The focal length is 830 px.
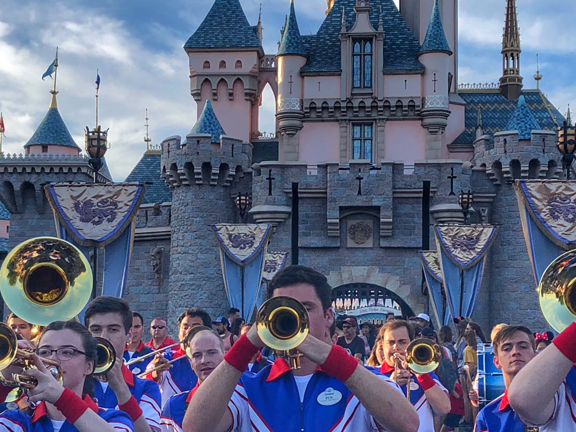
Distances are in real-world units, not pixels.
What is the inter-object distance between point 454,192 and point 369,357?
18.3m

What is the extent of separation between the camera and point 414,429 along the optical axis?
267cm

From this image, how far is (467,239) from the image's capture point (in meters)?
21.5

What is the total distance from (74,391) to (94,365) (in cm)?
43

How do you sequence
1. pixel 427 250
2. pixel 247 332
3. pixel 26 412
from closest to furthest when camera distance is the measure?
pixel 247 332, pixel 26 412, pixel 427 250

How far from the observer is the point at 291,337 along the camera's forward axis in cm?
251

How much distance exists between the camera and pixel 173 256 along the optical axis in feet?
82.4

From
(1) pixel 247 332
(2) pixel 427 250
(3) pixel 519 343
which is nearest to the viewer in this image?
(1) pixel 247 332

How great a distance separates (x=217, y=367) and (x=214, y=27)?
106 feet

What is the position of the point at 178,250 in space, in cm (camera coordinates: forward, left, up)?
(2502, 329, -105)

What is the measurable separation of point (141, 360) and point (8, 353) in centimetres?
405

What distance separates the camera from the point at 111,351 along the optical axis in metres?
3.70

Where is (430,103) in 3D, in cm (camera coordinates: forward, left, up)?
(2867, -478, 374)

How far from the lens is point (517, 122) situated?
27837 mm

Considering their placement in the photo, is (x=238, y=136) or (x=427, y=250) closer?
(x=427, y=250)

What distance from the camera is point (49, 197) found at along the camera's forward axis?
73.4 feet

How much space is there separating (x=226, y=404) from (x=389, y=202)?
21.7 meters

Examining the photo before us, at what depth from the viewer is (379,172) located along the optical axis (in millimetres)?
24425

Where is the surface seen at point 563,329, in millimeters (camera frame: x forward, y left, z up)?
(3063, -1003, -418)

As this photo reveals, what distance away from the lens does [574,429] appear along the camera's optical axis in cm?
277

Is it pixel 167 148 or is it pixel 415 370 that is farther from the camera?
pixel 167 148

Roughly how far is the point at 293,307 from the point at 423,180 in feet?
73.2

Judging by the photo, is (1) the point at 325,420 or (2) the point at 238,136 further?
(2) the point at 238,136
